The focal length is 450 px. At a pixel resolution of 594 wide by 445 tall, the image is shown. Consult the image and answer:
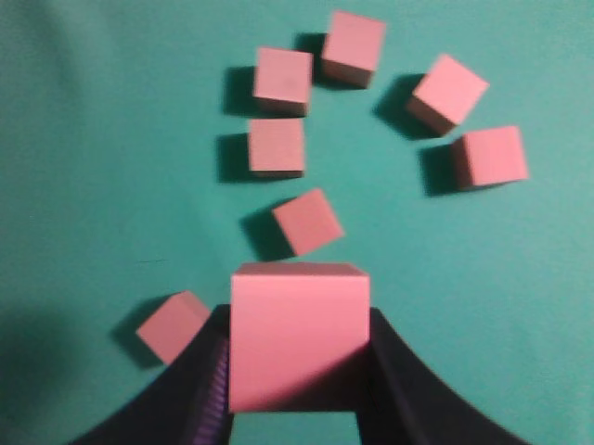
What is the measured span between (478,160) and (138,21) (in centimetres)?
23.3

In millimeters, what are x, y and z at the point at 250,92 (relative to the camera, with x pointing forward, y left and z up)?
(294, 32, 73)

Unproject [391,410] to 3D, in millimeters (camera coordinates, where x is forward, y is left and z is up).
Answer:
(74, -15, -33)

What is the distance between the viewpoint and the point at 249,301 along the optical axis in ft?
0.314

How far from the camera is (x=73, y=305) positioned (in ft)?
0.949

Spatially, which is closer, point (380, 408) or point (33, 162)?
point (380, 408)

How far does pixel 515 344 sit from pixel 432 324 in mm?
51

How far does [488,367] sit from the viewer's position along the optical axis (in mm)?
278

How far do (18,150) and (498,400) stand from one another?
13.33 inches

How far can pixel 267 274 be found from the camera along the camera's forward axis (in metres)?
0.098

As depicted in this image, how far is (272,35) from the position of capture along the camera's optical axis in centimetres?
29.8

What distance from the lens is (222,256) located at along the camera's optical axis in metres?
0.287

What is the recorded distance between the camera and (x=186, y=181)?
29.1 centimetres

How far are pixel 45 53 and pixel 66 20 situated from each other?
2.6 centimetres

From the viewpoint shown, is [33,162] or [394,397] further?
[33,162]

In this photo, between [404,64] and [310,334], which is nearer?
[310,334]

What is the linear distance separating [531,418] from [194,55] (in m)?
0.307

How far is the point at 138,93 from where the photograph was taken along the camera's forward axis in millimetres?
297

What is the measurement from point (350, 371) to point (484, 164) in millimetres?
195

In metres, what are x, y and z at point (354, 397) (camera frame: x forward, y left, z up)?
(0.096, -0.012, -0.040)

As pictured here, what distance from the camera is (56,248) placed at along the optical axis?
29.2 cm
